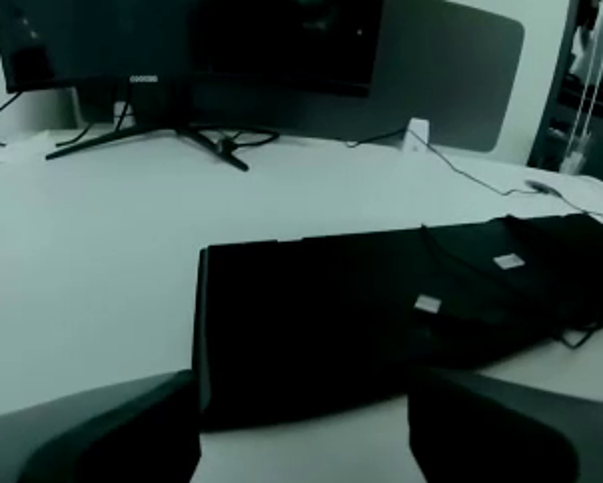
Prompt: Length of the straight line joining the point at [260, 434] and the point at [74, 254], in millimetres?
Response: About 201 millimetres apart.

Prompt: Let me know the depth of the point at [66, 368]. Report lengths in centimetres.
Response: 13.8 centimetres from the camera.

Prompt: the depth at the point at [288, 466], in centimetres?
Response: Somewhere near 11.7 centimetres.

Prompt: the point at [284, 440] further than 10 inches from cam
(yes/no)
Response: No.

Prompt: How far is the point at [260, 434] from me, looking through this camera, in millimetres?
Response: I'd estimate 128 millimetres.

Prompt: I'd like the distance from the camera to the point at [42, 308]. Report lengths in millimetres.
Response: It's about 166 millimetres away.

